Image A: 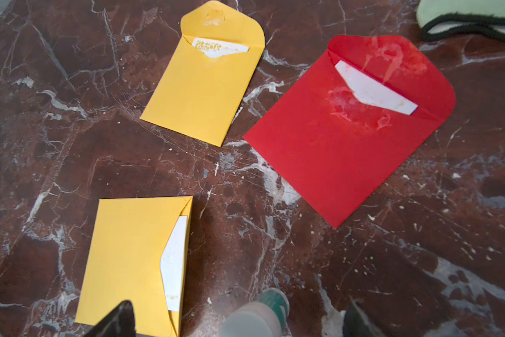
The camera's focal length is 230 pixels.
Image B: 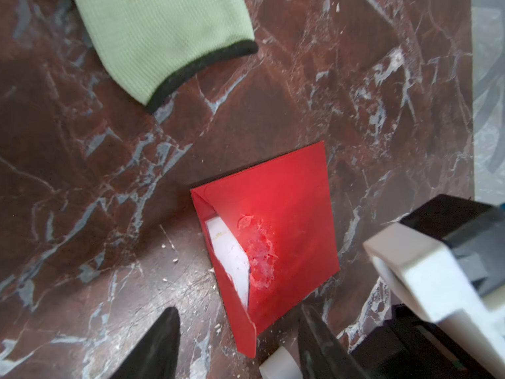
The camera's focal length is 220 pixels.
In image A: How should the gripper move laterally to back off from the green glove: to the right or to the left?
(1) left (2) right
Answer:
(1) left
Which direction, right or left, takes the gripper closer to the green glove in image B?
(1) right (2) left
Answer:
(2) left
